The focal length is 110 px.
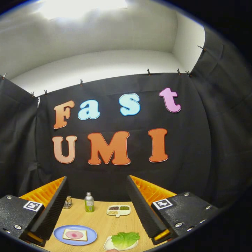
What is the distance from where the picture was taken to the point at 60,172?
0.958m

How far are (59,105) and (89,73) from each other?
1322 millimetres

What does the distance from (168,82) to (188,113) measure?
49.7 cm

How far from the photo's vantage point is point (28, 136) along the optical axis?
1.004 m

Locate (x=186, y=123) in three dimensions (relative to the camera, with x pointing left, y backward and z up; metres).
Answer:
(-0.609, -1.023, 0.031)

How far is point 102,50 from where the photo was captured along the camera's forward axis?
7.866ft

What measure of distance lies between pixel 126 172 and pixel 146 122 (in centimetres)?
53.0

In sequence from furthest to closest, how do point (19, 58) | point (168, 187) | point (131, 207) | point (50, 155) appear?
1. point (19, 58)
2. point (50, 155)
3. point (168, 187)
4. point (131, 207)

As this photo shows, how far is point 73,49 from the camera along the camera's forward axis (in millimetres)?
2079

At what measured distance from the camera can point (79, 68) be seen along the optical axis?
7.158ft

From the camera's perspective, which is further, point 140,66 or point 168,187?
point 140,66

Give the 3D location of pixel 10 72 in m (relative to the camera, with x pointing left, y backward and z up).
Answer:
(3.369, -1.765, 2.079)

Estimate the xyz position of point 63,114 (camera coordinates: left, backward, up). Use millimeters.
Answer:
(714, -1177, 164)

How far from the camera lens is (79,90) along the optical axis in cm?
130.4

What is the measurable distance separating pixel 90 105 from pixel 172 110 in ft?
2.811

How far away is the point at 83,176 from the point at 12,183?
82.2cm

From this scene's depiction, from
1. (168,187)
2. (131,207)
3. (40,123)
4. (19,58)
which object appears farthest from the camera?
(19,58)

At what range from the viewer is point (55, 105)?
1.252m

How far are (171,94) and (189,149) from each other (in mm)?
672

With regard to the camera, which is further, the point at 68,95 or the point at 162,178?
the point at 68,95

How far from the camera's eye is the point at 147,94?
1.182m

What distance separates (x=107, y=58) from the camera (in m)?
2.314

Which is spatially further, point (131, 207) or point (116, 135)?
point (116, 135)
